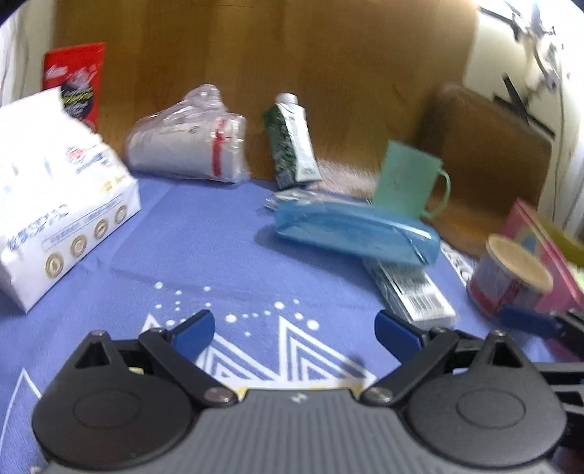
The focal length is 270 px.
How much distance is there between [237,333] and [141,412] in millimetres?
107

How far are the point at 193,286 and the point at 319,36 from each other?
0.377 metres

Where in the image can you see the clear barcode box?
[412, 292]

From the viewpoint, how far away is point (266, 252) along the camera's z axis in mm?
226

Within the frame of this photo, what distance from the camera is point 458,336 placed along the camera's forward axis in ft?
0.281

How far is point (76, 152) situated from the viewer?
15.3 centimetres

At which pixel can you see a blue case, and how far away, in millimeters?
(354, 230), 217 millimeters

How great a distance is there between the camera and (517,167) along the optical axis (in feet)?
1.282

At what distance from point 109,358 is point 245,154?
358mm

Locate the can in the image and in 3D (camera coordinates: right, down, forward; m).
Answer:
[511, 284], at (0.185, 0.031, 0.183)

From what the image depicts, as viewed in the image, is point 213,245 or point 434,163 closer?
point 213,245

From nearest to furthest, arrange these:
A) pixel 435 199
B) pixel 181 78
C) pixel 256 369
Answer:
pixel 256 369, pixel 181 78, pixel 435 199

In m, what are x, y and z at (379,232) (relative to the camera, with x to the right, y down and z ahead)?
(0.065, -0.014, 0.213)

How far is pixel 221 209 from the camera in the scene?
0.898 feet

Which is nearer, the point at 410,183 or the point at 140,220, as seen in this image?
the point at 140,220

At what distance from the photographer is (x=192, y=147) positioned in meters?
0.295

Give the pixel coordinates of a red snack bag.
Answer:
(73, 77)

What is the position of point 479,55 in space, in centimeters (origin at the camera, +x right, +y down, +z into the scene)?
(31.6, -34.1, 30.3)

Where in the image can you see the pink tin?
[540,248]

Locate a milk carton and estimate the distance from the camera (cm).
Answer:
(292, 142), 33.2 cm

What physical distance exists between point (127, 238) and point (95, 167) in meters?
0.067

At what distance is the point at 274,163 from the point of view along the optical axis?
367mm

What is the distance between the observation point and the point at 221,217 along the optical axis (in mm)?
260
